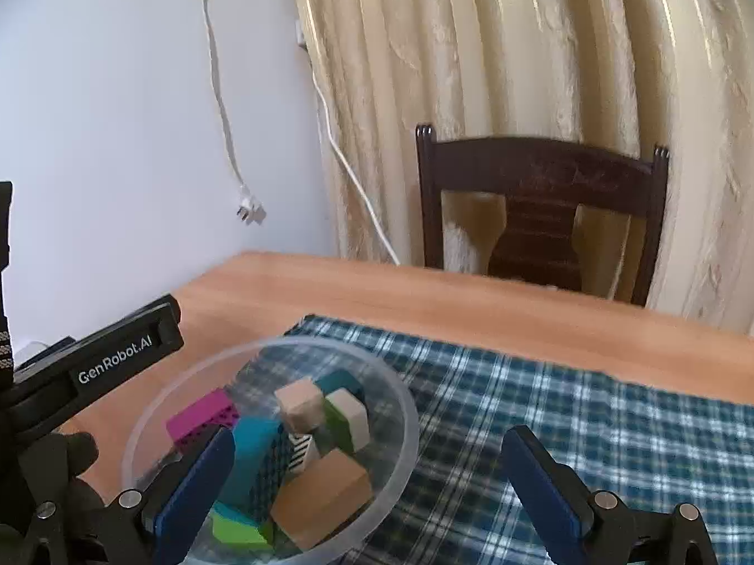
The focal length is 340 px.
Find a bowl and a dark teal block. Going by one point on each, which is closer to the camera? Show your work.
Bowl: at (252, 370), depth ~ 32.5 cm
Dark teal block: at (338, 380), depth ~ 25.7 cm
Comparison: 25.7 < 32.5
Closer: dark teal block
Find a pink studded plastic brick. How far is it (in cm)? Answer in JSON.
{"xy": [215, 408], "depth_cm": 24.1}
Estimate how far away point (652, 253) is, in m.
0.340
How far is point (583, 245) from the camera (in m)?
0.544
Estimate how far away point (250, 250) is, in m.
0.717
